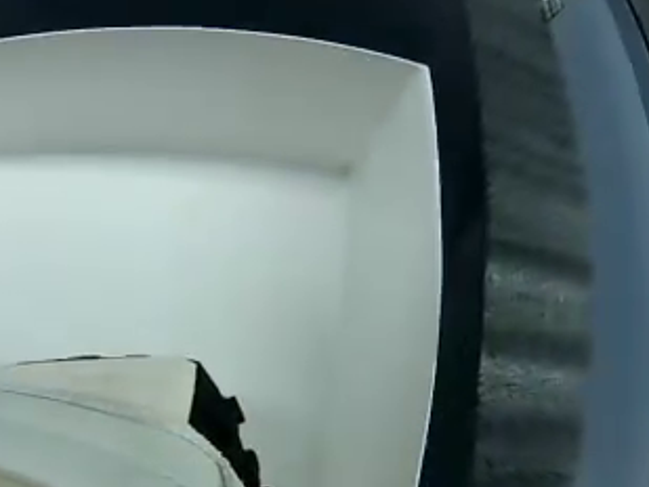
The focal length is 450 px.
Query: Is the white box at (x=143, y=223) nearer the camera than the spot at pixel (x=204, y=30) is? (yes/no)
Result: no
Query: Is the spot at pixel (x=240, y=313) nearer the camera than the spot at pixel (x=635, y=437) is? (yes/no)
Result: yes
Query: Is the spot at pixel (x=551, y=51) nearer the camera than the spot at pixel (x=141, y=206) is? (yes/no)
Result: no
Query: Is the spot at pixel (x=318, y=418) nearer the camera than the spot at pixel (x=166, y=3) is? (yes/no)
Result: yes
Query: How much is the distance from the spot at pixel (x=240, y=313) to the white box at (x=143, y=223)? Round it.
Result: It's about 9 centimeters.
